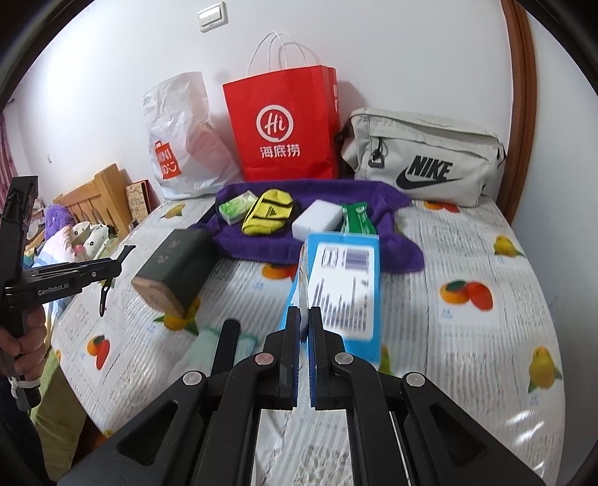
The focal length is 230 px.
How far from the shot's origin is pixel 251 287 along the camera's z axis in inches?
12.09

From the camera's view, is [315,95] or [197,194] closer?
[315,95]

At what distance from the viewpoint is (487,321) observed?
211 millimetres

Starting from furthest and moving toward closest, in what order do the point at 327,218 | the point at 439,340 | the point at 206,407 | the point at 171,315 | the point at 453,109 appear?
1. the point at 453,109
2. the point at 327,218
3. the point at 171,315
4. the point at 439,340
5. the point at 206,407

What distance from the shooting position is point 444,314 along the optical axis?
0.234 metres

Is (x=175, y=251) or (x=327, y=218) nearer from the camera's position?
(x=175, y=251)

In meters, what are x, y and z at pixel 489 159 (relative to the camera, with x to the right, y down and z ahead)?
(0.388, -0.199, 0.332)

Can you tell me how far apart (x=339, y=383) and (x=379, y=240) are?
21.6 centimetres

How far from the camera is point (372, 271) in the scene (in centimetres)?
22.6

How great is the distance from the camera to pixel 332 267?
0.771 feet

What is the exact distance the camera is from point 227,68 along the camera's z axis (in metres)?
0.448

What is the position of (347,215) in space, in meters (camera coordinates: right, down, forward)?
(0.072, -0.063, 0.372)

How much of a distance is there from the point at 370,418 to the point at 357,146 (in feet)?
1.574

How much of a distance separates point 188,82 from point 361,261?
515 mm

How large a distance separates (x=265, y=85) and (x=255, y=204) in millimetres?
257

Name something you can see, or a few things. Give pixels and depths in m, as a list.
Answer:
- black comb (227, 344): 0.228 m

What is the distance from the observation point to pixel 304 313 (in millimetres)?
115

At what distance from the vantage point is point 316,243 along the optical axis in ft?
0.871
